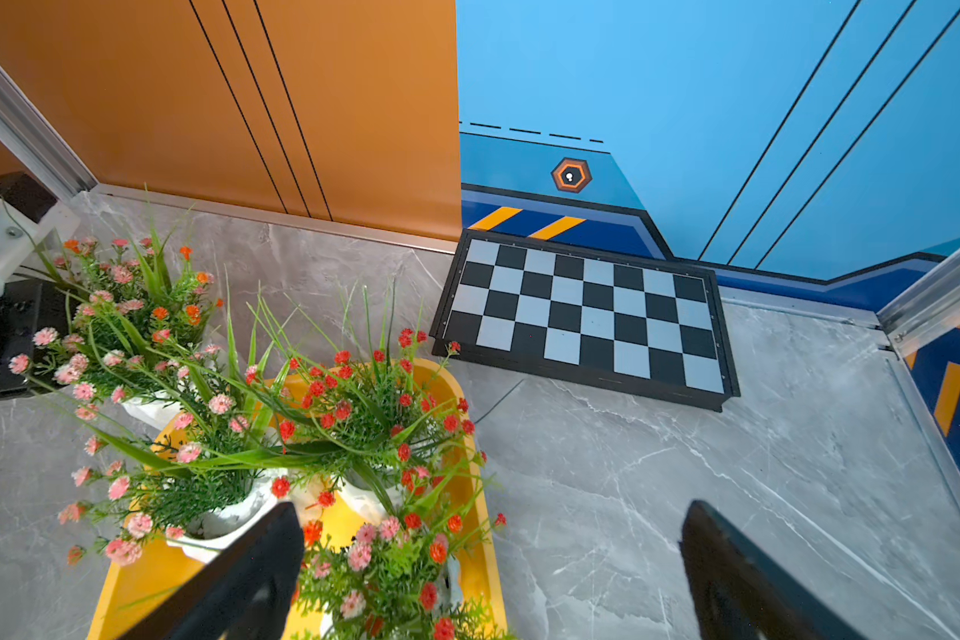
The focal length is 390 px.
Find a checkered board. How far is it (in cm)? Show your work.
Pixel: (565, 312)
Opposite edges: (445, 286), (728, 342)
Size in the image = √((728 − 445)² + (342 − 286)²) = 288 px
Real size ≈ 31.5 cm
Distance from the camera = focal length × real size / size in the image = 390 × 31.5 / 288 = 42.7 cm
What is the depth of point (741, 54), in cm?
33.8
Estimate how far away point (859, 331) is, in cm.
47.4
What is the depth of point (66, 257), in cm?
27.0
